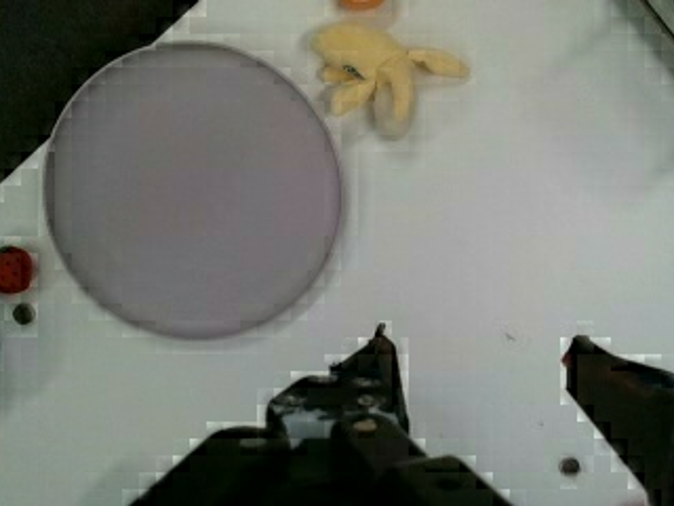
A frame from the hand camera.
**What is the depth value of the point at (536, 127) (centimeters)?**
55.2 cm.

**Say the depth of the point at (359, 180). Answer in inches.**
21.9 in.

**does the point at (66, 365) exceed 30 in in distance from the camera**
Nope.

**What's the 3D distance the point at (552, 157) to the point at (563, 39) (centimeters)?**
10.2 cm.

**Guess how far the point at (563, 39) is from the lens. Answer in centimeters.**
55.3 cm.

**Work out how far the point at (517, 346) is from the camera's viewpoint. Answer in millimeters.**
548 mm.

